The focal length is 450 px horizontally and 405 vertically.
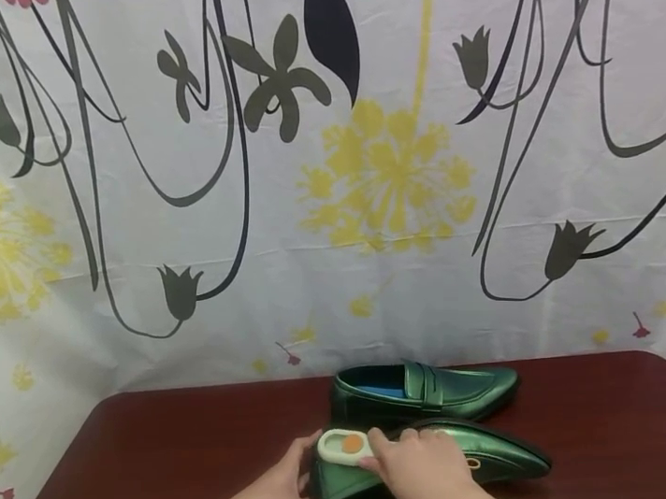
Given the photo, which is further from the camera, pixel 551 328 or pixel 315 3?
pixel 551 328

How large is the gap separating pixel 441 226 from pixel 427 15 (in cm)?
28.9

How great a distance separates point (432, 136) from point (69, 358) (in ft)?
2.175

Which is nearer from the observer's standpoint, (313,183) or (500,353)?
(313,183)

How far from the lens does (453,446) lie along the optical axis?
18.37 inches

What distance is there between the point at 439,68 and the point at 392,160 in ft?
0.421

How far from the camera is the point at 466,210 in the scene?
63.4cm

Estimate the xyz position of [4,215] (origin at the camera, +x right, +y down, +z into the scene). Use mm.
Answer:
(-438, -51, 598)

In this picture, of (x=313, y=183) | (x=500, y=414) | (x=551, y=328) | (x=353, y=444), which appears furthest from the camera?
(x=551, y=328)

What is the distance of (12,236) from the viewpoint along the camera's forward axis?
1.998 ft

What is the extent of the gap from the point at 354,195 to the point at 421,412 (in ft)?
1.170

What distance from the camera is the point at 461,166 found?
23.47 inches

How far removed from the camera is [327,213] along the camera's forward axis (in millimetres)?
633

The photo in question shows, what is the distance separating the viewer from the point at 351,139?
591mm

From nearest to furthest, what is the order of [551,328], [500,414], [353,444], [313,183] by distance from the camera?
[353,444] < [313,183] < [500,414] < [551,328]

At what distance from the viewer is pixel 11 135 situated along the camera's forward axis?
1.866ft

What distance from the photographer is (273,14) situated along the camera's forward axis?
0.524m

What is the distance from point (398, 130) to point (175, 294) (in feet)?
1.376

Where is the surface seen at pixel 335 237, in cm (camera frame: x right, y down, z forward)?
(0.5, -1.9, 65.3)

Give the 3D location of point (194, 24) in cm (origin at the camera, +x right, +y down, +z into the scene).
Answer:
(-15.3, -27.5, 51.2)

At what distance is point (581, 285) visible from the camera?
0.713 metres

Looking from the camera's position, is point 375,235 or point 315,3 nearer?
point 315,3

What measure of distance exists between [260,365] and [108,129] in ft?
1.523
